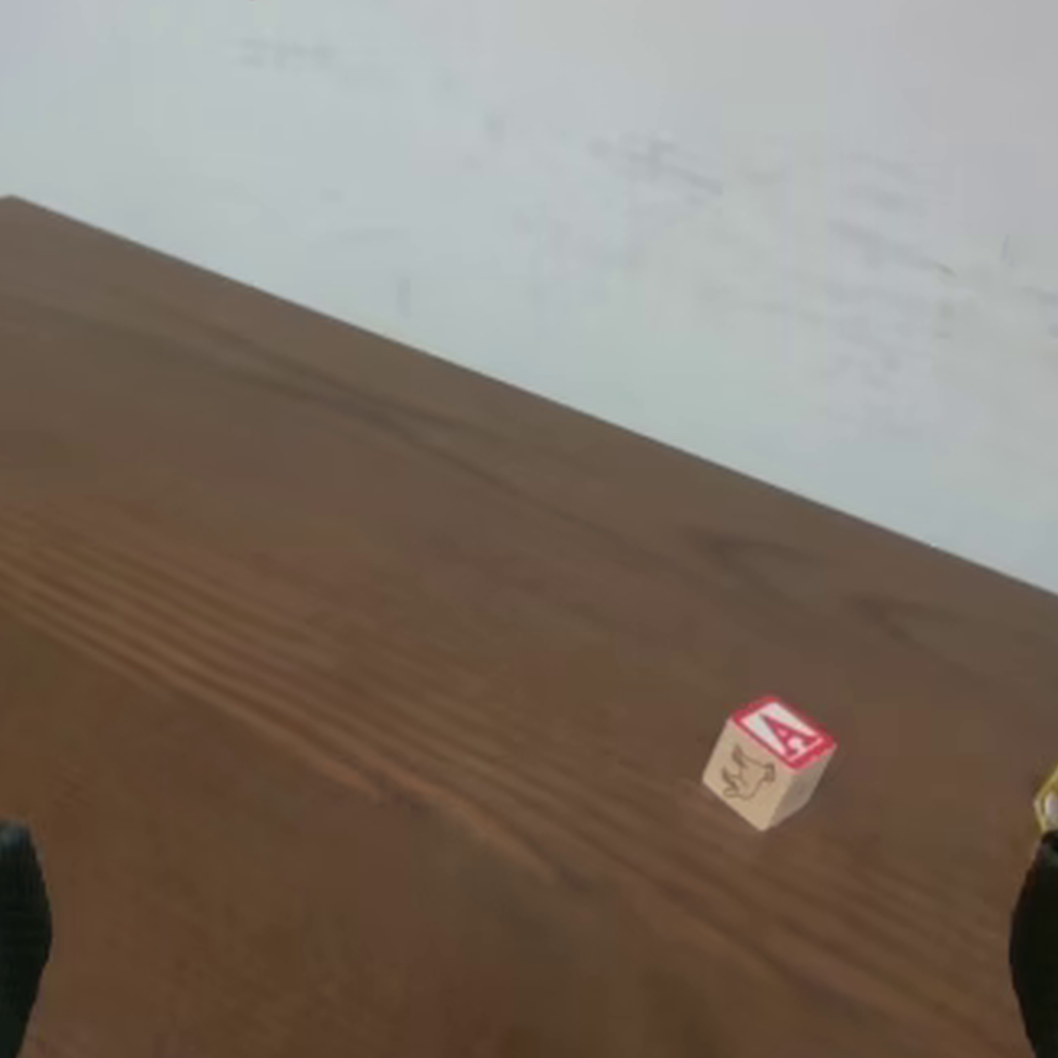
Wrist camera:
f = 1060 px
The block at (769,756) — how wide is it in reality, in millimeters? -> 38
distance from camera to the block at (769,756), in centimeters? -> 36.3
